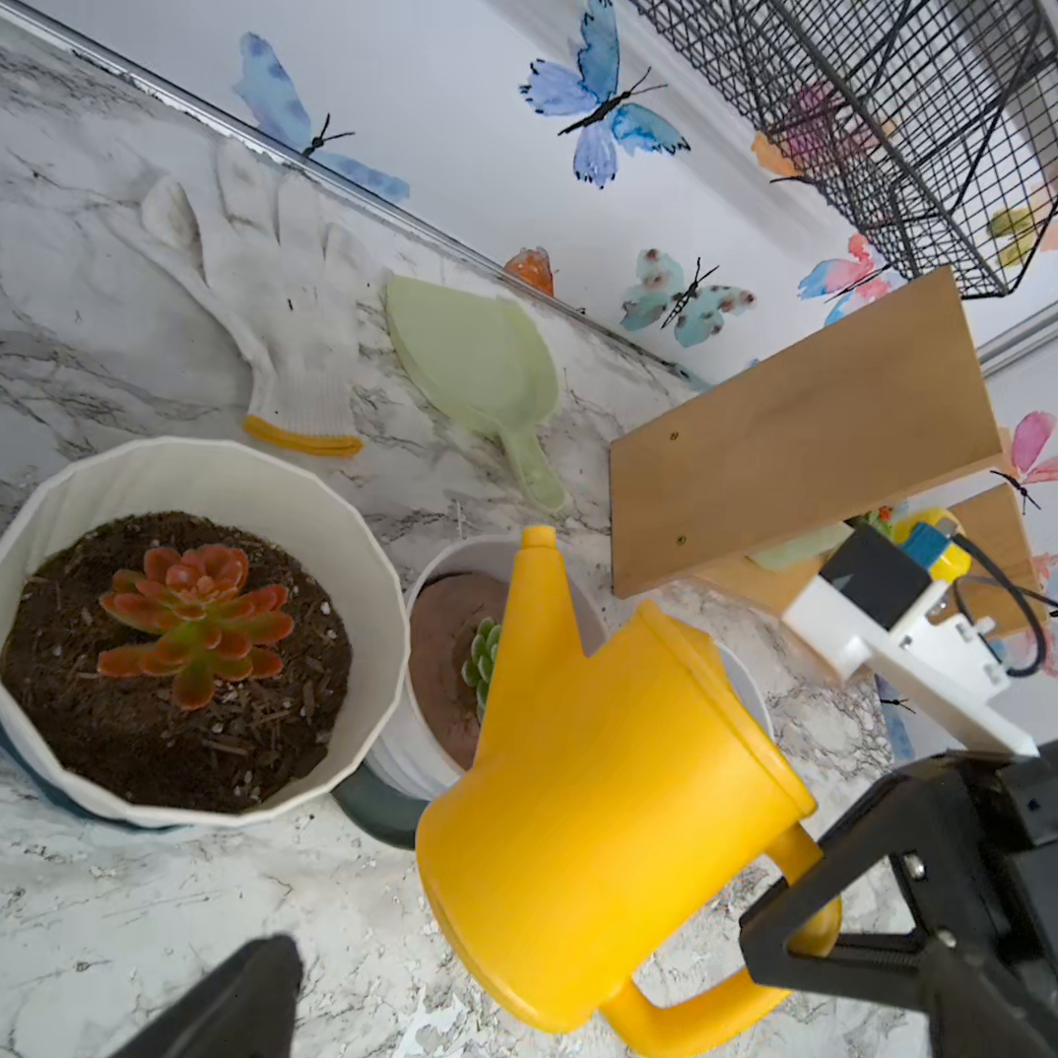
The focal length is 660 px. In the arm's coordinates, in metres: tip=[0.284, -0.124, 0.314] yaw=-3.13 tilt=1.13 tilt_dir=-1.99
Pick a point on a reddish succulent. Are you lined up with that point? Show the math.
Reddish succulent: at (191, 623)
Going straight down, the gripper lands at: (159, 981)
Error right in the picture ≈ -0.042 m, after correcting for the viewing angle (in raw pixels, the point is right of the landing spot)
Error up in the picture ≈ 0.113 m
Picture right, in the arm's axes = (cos(yaw), sin(yaw)) = (cos(-3.13), sin(-3.13)) = (-1.000, -0.012)
Picture up, in the arm's axes = (-sin(yaw), cos(yaw)) = (0.012, -1.000)
Move = error right · picture right + error up · picture up = -0.042 · (-1.000, -0.012) + 0.113 · (0.012, -1.000) = (0.043, -0.112) m
Goal = tip + move = (0.284, -0.124) + (0.043, -0.112) = (0.327, -0.236) m
Length of the move = √(0.043² + (-0.112)²) = 0.120 m
Lined up (within 0.02 m)? 0.120 ≥ 0.02, so no
